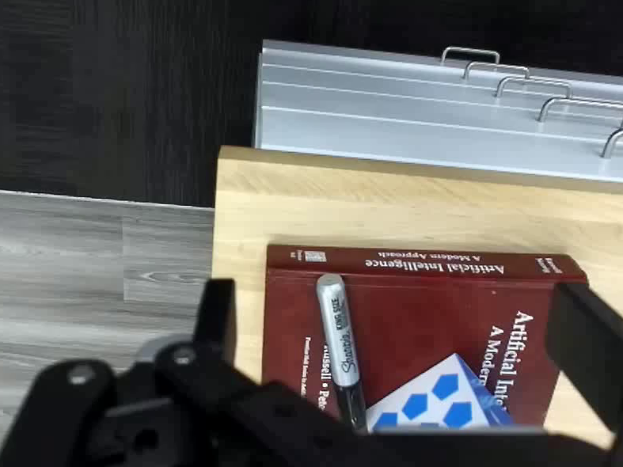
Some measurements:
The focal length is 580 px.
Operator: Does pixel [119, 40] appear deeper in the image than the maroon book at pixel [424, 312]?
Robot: yes
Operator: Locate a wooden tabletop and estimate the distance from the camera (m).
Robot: [408, 209], 0.449 meters
